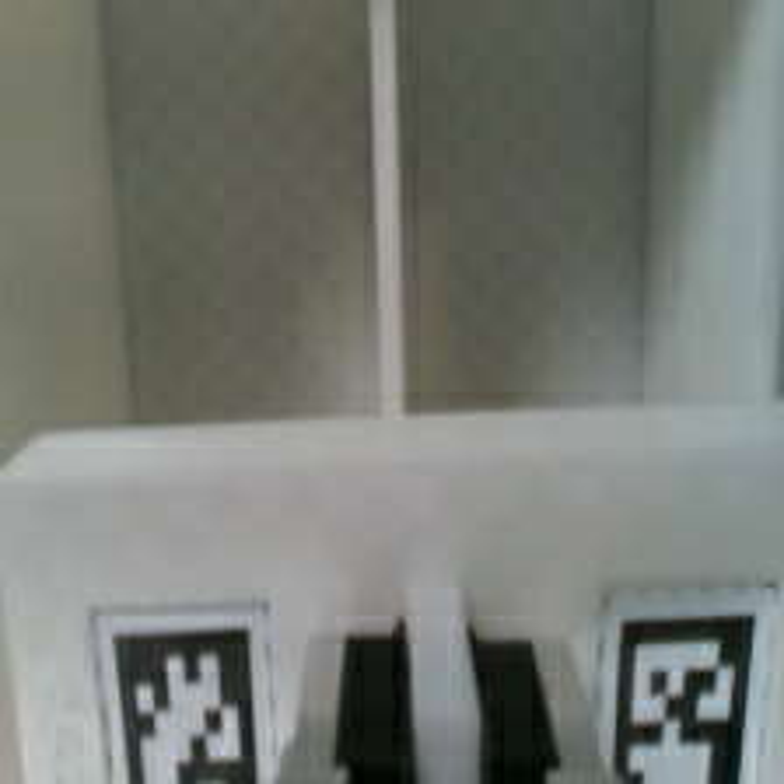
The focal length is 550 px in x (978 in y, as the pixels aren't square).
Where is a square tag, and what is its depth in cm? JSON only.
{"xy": [187, 694], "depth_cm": 7.3}
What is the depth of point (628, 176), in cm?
12.9
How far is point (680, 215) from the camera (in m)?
0.116
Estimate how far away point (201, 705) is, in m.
0.073
